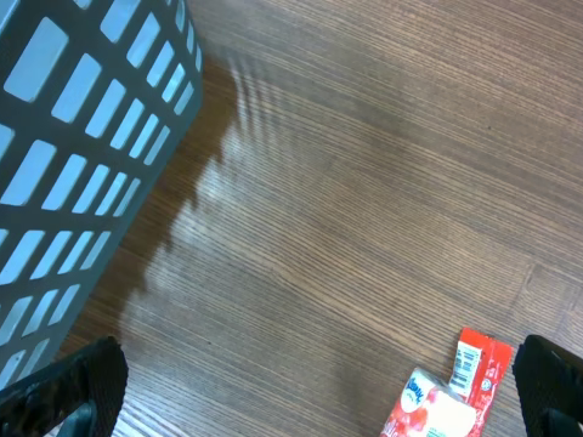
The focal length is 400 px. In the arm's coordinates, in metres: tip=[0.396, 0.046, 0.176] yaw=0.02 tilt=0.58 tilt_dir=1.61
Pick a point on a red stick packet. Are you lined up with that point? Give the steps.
Red stick packet: at (482, 359)
Where the gripper would land: (323, 300)
Error right in the image ≈ 0.109 m
Error up in the image ≈ -0.039 m
Image right, in the arm's axes = (cos(yaw), sin(yaw)) = (cos(0.02), sin(0.02)) = (1.000, 0.020)
Image up, in the arm's axes = (-sin(yaw), cos(yaw)) = (-0.020, 1.000)
Move = error right × image right + error up × image up = 0.109 × (1.000, 0.020) + (-0.039) × (-0.020, 1.000) = (0.110, -0.037) m
Target = tip + move = (0.396, 0.046) + (0.110, -0.037) = (0.506, 0.009) m
Length of the move = √(0.110² + (-0.037)²) = 0.116 m
Lined up (within 0.02 m)? 0.116 ≥ 0.02, so no
